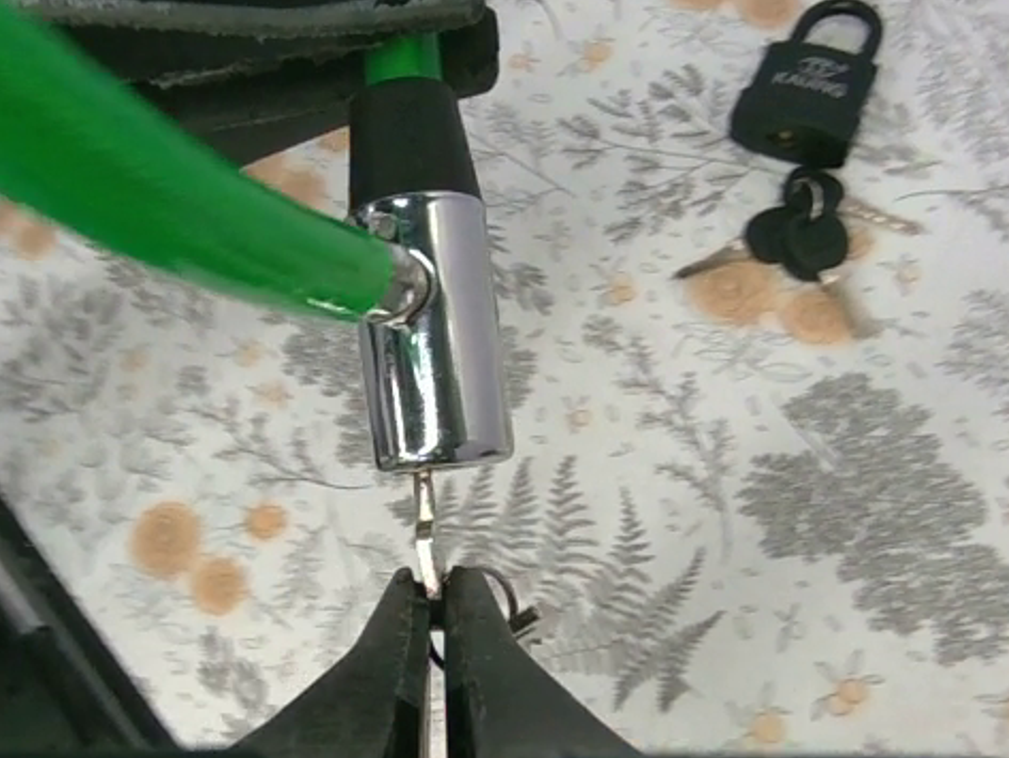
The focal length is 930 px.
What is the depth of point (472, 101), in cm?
49.9
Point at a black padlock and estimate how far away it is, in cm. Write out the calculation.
Location: (796, 118)
Endpoints: (763, 61), (866, 95)
Apparent size = √((866 - 763)² + (95 - 61)²) = 108 px
Physical size ≈ 5.0 cm
Distance from the camera = focal length × physical size / apparent size = 930 × 5.0 / 108 = 43.1 cm
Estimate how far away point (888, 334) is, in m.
0.405
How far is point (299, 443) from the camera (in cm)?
46.4
